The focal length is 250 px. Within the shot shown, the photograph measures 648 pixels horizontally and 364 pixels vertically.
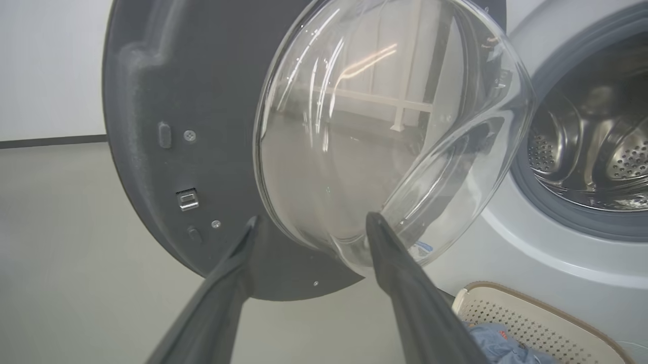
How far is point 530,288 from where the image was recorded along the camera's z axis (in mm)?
457

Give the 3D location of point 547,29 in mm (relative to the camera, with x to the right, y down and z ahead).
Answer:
(288, -189, 309)

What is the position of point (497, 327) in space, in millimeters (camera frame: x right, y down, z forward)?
(320, 281, 450)

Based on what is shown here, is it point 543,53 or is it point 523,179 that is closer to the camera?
point 543,53

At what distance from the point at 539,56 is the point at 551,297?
42.0cm

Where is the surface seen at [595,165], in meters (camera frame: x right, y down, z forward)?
(0.416, -0.015, 0.367)

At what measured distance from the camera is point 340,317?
55.3cm

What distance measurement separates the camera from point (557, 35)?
306mm

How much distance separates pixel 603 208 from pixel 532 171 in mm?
117

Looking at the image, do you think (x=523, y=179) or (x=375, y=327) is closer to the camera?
(x=523, y=179)

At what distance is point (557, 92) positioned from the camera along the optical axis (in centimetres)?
35.1

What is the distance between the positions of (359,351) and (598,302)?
427 millimetres

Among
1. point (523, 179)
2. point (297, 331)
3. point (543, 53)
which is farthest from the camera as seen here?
point (297, 331)

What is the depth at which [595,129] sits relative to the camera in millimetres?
351

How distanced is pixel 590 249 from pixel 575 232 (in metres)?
0.037

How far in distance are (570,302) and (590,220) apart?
163mm

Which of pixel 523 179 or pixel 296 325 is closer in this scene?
pixel 523 179

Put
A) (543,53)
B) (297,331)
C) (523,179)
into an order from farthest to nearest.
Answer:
(297,331)
(523,179)
(543,53)

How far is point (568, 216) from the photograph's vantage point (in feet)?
1.288

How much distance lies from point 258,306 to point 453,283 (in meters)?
0.442

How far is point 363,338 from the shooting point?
20.26 inches

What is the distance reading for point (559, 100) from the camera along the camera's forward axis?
0.357m

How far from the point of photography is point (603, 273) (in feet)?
1.262
